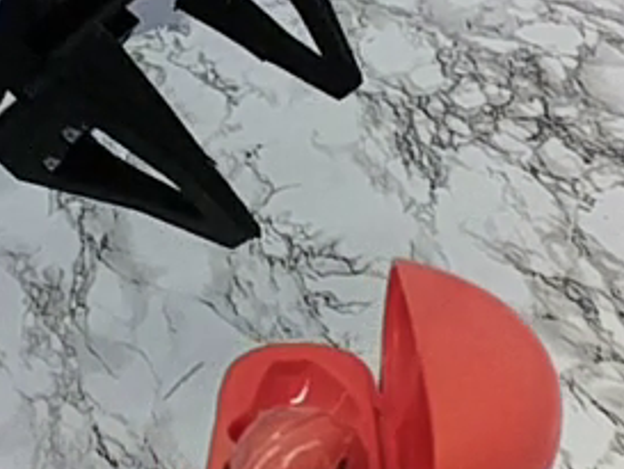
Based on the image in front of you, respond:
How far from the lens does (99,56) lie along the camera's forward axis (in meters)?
0.199

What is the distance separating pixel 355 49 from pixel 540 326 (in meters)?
0.309

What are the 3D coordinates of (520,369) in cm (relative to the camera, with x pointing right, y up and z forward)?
(2.1, -1.4, 7.7)

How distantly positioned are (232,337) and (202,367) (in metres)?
0.023

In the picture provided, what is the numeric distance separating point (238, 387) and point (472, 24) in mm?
542

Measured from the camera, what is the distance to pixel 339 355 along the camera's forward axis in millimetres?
106

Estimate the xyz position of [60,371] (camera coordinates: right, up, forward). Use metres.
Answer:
(-0.135, -0.076, 0.409)

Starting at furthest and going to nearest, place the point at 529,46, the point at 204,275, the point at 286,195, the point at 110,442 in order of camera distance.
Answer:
1. the point at 529,46
2. the point at 286,195
3. the point at 204,275
4. the point at 110,442

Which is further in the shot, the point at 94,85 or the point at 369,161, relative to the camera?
the point at 369,161

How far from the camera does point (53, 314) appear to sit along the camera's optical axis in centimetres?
44.3

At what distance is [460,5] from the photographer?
0.621 m

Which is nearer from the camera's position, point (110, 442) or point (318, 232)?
point (110, 442)

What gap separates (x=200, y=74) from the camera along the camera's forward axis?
0.623m

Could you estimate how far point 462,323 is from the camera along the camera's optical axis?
0.266 ft

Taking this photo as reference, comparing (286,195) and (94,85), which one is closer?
(94,85)

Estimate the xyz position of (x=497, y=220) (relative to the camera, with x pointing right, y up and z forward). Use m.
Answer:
(0.103, 0.006, 0.429)

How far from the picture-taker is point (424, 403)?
0.073 meters

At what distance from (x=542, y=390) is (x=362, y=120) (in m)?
0.460

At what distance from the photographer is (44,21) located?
0.672ft

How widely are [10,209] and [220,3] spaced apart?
1.031ft

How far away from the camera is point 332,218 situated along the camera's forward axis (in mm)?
460

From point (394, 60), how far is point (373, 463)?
0.519m

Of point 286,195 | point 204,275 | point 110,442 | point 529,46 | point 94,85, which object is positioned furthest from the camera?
point 529,46
